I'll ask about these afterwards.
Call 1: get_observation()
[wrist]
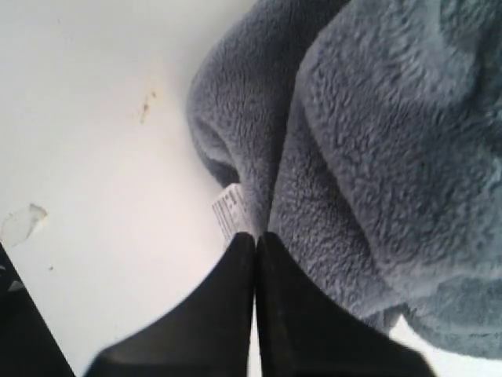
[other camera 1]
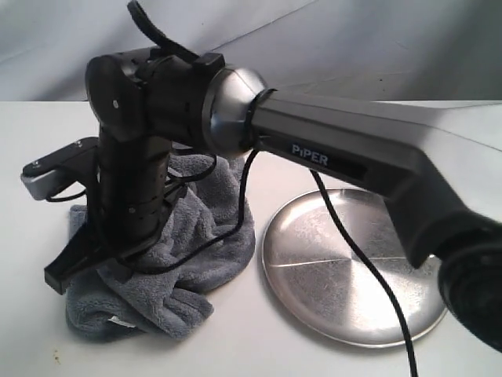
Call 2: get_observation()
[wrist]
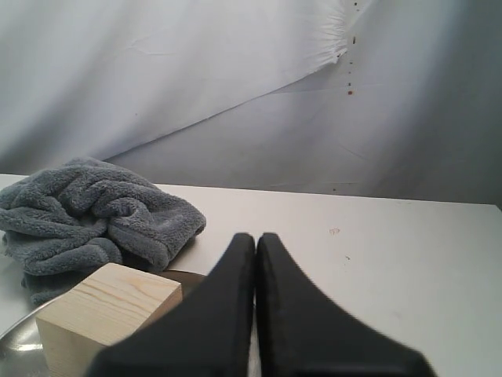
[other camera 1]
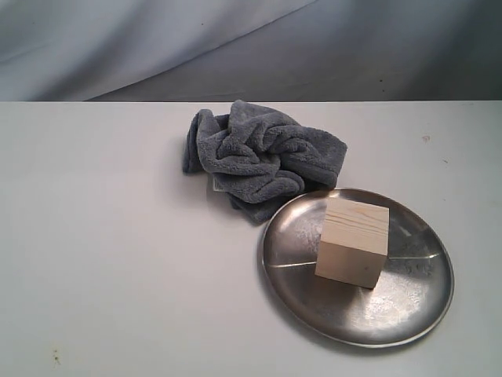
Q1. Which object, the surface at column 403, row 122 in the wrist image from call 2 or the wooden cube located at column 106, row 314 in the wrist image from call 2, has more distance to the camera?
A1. The surface at column 403, row 122 in the wrist image from call 2

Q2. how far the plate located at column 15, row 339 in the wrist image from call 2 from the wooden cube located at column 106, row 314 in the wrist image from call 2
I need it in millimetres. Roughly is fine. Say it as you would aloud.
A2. One hundred thirty-nine millimetres

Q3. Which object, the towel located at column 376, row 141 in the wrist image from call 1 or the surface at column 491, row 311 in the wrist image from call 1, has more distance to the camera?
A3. The surface at column 491, row 311 in the wrist image from call 1

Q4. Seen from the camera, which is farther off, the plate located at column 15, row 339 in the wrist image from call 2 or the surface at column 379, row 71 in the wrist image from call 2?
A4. The surface at column 379, row 71 in the wrist image from call 2

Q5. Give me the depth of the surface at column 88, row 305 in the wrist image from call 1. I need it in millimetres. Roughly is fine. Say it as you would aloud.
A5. Two hundred fifty-five millimetres

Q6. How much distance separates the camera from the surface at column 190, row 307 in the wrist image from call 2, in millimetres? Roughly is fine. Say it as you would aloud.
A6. Seventy-four millimetres

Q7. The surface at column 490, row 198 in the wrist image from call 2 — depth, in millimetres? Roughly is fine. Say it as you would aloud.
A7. Eight hundred fifty-one millimetres

